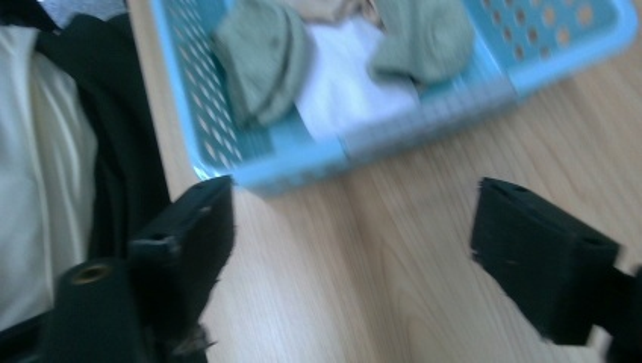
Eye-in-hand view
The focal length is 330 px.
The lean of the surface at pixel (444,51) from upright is 70 deg.
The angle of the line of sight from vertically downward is 15 deg.
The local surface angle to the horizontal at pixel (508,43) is 84 deg.
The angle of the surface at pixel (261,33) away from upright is 65 deg.
